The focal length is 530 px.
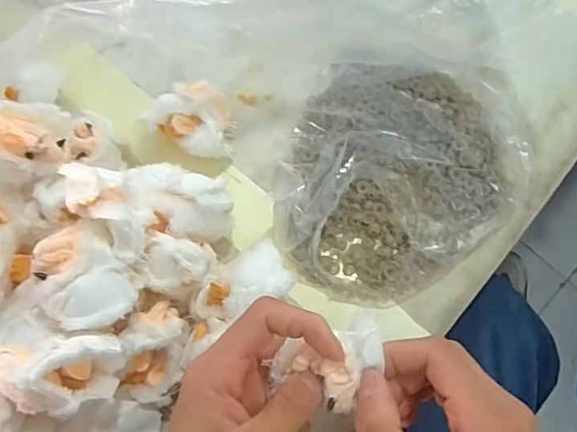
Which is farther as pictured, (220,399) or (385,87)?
(385,87)

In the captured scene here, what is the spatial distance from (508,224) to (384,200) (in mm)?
88

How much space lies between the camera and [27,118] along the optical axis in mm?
323

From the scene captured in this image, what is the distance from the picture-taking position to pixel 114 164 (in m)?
0.372

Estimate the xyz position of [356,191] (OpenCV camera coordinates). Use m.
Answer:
(0.047, -0.017, 0.367)

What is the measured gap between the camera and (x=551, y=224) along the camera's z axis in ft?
3.499

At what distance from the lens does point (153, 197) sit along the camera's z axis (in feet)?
1.063

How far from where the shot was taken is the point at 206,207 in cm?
32.0

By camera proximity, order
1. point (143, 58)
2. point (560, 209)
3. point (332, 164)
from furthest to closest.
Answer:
point (560, 209) > point (143, 58) > point (332, 164)

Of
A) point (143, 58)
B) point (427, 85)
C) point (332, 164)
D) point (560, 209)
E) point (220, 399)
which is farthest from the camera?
point (560, 209)

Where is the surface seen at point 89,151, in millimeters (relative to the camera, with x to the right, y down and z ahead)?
(-131, -42, 358)

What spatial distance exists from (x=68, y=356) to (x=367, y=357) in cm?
14.8

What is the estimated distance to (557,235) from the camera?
1.061 m

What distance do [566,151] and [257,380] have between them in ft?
0.887

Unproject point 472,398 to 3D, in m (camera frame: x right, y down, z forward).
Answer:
(0.086, 0.085, 0.245)

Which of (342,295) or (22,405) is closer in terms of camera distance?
(22,405)

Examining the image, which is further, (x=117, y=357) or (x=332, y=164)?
(x=332, y=164)

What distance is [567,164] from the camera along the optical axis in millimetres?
375

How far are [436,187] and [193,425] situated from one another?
0.719 ft

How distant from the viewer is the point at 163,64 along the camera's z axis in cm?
43.1

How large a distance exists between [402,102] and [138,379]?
25.3 centimetres

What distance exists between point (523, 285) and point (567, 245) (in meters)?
0.237

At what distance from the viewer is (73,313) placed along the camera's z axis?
0.941 ft
